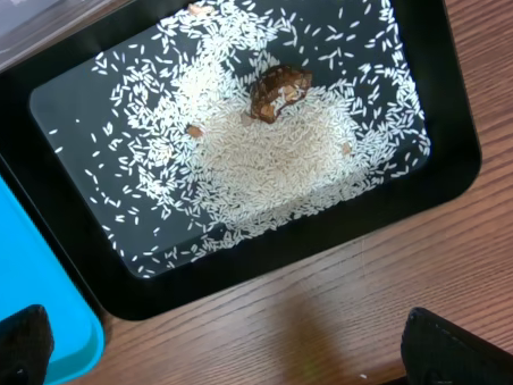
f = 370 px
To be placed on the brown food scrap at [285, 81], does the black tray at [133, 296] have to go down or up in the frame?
Up

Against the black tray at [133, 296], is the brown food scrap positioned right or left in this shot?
Right

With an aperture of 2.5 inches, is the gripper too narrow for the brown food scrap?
No

